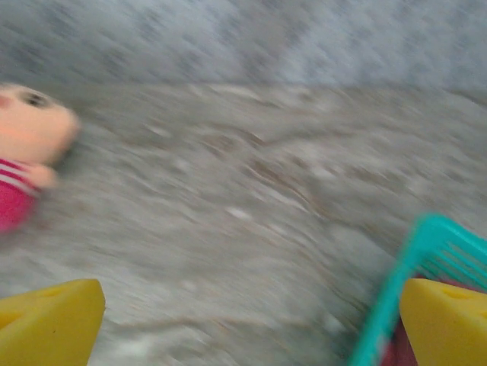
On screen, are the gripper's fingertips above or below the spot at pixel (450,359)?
above
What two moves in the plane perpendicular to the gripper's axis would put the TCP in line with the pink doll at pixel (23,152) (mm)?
left 253, then down 39
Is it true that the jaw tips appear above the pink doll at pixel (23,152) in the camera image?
no
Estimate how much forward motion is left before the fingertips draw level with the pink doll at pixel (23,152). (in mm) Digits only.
238
